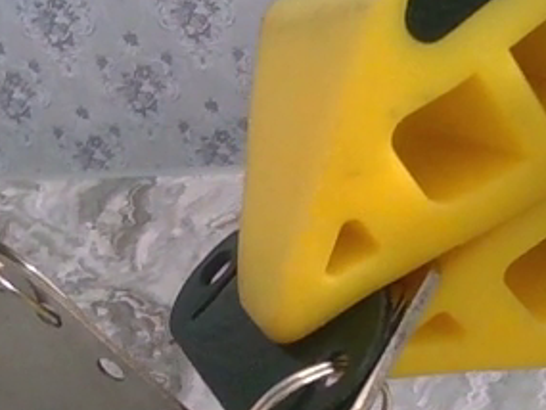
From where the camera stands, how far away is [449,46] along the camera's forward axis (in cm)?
6.6

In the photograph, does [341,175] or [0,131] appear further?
[0,131]

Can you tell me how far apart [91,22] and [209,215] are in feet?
0.654

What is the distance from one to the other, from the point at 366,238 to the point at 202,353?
0.029 metres

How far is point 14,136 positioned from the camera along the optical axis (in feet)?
2.276

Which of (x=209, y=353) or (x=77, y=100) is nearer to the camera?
(x=209, y=353)

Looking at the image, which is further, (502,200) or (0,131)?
(0,131)

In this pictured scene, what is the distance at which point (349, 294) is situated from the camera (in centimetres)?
7.7

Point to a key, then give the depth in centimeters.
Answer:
(236, 334), 8.8 centimeters

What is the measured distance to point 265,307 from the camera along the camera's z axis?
0.080 metres

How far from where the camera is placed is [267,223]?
81 millimetres

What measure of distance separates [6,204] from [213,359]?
53.9 cm

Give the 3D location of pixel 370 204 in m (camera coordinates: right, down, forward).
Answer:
(0.009, 0.000, 0.072)

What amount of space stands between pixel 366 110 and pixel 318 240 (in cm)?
1.4

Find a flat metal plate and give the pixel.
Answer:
[27,363]

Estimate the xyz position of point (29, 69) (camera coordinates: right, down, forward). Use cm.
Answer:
(-20.8, -11.5, 65.2)

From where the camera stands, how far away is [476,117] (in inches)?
2.83

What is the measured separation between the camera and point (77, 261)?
1.722 feet

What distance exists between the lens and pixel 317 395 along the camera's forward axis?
0.074 meters
